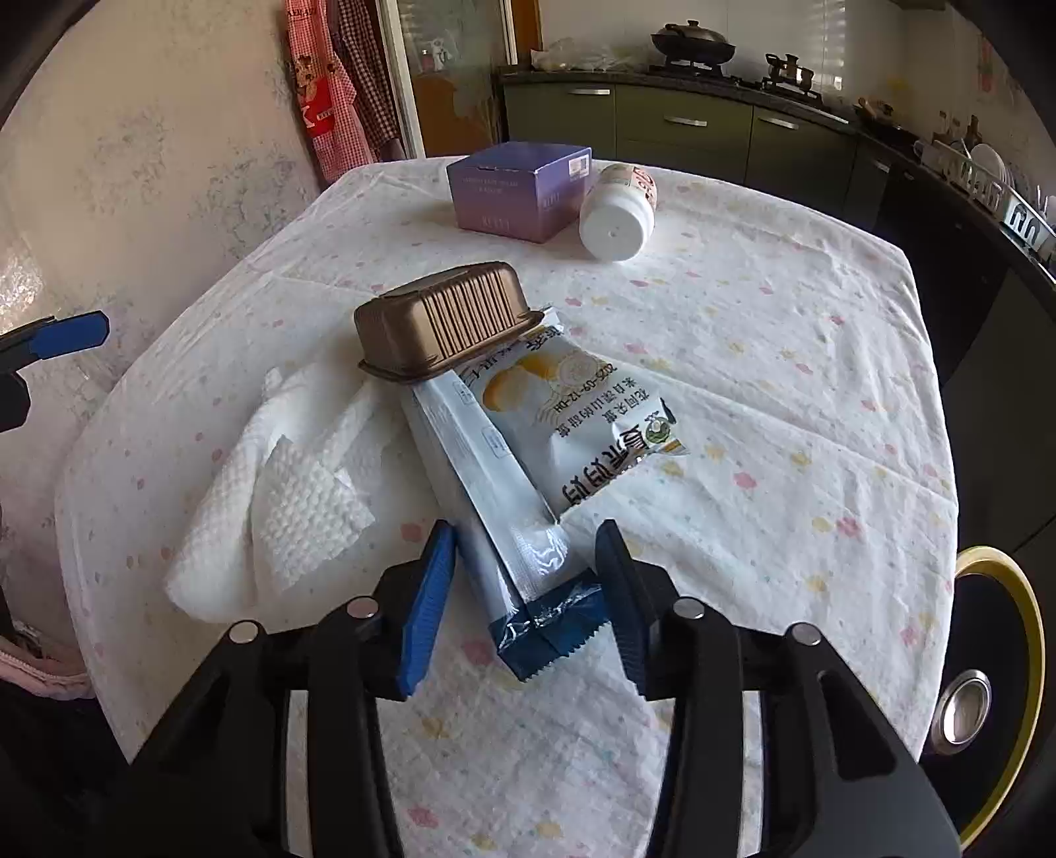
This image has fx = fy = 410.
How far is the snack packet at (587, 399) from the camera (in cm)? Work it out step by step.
Real size: about 4.9 cm
Edge pixels: (512, 452), (631, 370)
Apparent size = sqrt((631 - 512)^2 + (452 - 370)^2) = 145 px
Depth = focal length * real size / apparent size = 410 * 4.9 / 145 = 13.9 cm
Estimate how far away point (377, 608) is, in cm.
7.7
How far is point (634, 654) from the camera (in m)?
0.07
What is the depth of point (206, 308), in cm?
28.2
